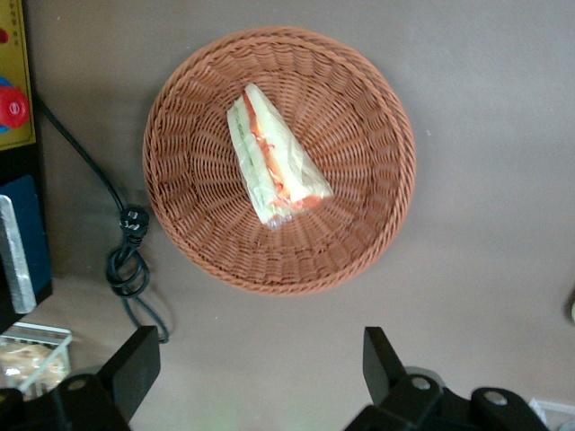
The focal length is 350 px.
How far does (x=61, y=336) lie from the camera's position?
550 millimetres

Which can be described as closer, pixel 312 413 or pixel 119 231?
pixel 119 231

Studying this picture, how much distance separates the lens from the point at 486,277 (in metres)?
0.45

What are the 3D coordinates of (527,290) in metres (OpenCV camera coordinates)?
(0.314, 0.093, 0.457)

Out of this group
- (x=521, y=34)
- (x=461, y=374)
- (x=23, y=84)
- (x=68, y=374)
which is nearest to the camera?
(x=521, y=34)

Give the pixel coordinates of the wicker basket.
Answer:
[184,193]

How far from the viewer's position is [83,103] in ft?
1.35

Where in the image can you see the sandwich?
(274, 157)

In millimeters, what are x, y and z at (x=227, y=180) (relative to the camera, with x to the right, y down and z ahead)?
(-75, -47, 421)

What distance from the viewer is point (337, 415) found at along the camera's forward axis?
0.58m

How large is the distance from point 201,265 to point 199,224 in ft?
0.16

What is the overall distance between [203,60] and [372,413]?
0.34m

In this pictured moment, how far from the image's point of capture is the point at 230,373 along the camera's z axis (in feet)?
1.84

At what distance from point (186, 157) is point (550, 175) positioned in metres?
0.42

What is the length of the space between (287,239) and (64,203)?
0.30 metres

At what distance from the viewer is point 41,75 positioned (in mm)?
404

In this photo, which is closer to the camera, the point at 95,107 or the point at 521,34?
the point at 521,34

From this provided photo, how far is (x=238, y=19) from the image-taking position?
14.35 inches

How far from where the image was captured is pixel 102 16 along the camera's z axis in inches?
14.73
